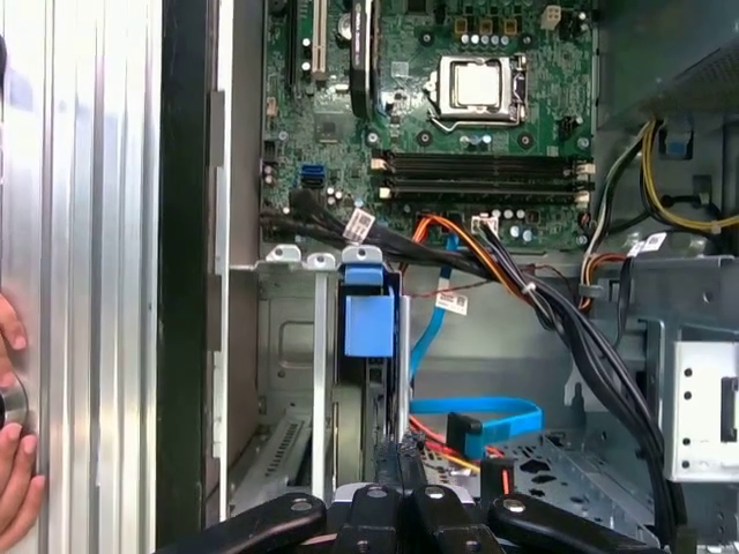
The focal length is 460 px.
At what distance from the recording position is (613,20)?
0.328m

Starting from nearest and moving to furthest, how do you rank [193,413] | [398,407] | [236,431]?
[193,413] → [398,407] → [236,431]

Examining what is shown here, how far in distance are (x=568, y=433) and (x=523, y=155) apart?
0.217 m

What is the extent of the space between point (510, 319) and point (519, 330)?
1.1 centimetres

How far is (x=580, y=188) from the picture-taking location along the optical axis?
32.3 cm

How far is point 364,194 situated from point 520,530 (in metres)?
0.265

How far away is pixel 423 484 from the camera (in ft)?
0.418

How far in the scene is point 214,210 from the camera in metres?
0.187

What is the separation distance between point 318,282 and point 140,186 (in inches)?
9.21

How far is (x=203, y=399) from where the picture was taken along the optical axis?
0.606 feet

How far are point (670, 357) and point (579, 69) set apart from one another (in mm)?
238

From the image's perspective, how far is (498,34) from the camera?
33.5 centimetres

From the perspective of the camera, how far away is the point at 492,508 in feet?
0.364

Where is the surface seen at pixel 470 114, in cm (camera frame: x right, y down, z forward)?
(7.5, -12.3, 33.3)

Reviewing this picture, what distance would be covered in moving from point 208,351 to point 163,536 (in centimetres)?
7.7

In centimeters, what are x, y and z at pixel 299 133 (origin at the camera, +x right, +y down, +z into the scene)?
(-5.0, -11.0, 33.6)

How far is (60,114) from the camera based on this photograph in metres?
0.356

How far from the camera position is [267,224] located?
31.3 cm

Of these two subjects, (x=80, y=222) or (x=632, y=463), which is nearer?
(x=632, y=463)

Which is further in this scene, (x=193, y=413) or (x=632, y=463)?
(x=632, y=463)

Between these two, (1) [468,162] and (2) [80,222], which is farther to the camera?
(2) [80,222]

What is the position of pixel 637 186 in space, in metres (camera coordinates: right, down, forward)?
(0.205, -0.074, 0.344)

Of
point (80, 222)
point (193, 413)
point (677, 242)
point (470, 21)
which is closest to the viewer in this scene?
point (193, 413)
